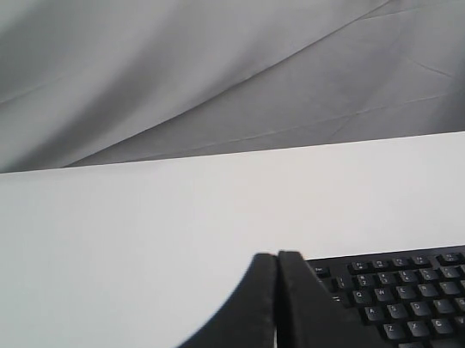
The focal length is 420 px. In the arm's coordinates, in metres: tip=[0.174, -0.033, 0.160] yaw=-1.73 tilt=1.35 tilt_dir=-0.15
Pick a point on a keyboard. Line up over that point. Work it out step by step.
Keyboard: pixel (407, 296)
Where the gripper would land: below the picture
Error right in the picture ≈ 0.105 m
Error up in the picture ≈ 0.162 m
Picture right, in the arm's axes = (cos(yaw), sin(yaw)) = (cos(-1.73), sin(-1.73)) = (-0.159, -0.987)
Picture up, in the arm's axes = (-sin(yaw), cos(yaw)) = (0.987, -0.159)
Move = error right × picture right + error up × picture up = 0.105 × (-0.159, -0.987) + 0.162 × (0.987, -0.159) = (0.143, -0.129) m
New position = tip + move = (0.174, -0.033) + (0.143, -0.129) = (0.317, -0.162) m
Distance to move = √(0.143² + (-0.129)²) = 0.193 m
Already lined up (within 0.02 m)? 0.193 ≥ 0.02, so no
